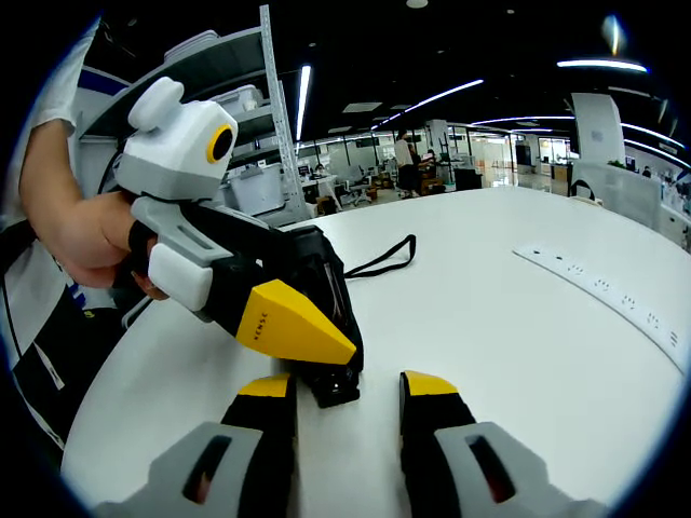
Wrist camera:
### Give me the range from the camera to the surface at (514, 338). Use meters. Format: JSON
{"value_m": 0.124}

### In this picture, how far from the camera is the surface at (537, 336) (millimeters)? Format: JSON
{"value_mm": 117}

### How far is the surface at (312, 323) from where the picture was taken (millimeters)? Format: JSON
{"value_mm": 96}

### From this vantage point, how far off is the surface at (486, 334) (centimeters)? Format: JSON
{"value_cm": 13.7}

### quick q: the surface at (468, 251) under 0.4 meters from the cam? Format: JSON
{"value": true}

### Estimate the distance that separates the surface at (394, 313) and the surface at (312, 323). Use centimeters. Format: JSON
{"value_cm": 10.4}

